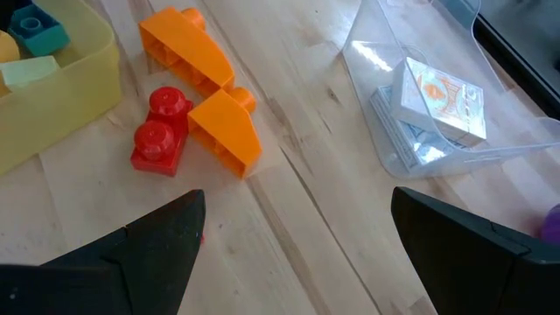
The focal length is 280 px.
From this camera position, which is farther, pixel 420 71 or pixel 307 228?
pixel 420 71

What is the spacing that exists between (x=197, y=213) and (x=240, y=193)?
139mm

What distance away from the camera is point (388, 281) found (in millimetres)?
233

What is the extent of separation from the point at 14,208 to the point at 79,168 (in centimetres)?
4.5

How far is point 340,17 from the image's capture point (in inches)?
14.25

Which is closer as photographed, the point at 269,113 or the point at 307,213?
the point at 307,213

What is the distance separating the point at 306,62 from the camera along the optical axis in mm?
315

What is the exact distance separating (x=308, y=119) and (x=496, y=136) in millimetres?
236

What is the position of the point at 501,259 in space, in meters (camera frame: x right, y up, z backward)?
(0.049, -0.023, -0.062)

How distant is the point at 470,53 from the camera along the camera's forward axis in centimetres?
39.6

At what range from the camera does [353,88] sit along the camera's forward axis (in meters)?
0.314

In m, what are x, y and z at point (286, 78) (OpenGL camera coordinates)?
(0.008, 0.081, -0.299)

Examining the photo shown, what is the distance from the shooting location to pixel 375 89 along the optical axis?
0.301 m

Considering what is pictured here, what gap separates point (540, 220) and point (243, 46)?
1.186ft

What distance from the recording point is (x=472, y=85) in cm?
29.4

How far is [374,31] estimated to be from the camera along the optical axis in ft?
0.933
